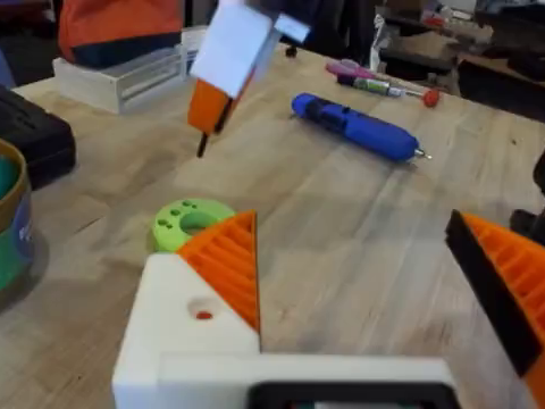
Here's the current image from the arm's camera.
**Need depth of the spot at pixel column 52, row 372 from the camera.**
Roughly 28.1 cm from the viewpoint.

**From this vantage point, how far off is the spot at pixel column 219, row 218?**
I'd say 41.1 cm.

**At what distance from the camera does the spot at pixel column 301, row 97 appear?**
66.4 cm or so.

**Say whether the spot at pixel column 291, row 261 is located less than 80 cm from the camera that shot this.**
yep

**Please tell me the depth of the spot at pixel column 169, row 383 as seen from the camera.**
The depth is 10.7 cm.

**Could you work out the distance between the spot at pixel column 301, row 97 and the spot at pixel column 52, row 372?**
Straight line: 51.8 cm.

